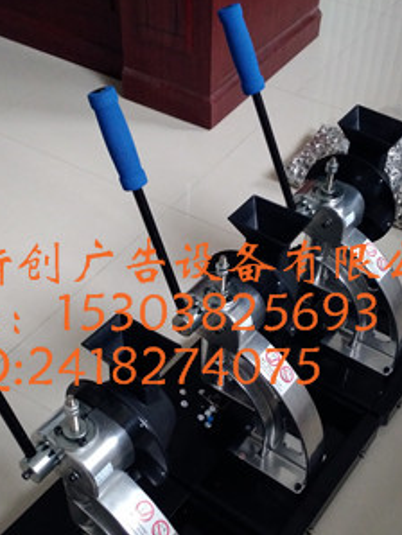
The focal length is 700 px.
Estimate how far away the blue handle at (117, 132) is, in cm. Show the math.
Opposite edges: (99, 87), (135, 191)
Actual size ≈ 13.0 cm
Apparent size = √((135 − 99)² + (191 − 87)²) = 110 px
Distance from the camera = focal length × actual size ÷ apparent size = 700 × 13.0 ÷ 110 = 82.7 cm
